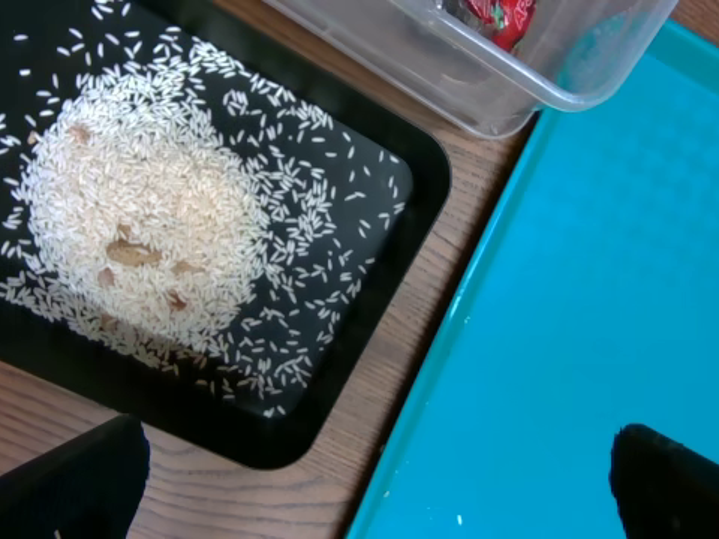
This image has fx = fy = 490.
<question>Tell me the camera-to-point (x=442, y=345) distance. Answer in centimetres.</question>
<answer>28.0 cm</answer>
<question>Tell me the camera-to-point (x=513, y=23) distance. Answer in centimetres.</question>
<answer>23.6 cm</answer>
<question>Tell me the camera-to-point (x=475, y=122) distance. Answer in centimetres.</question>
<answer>26.5 cm</answer>
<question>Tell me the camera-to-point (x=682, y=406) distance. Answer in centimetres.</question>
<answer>30.2 cm</answer>
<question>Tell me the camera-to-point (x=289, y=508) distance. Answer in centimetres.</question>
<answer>28.9 cm</answer>
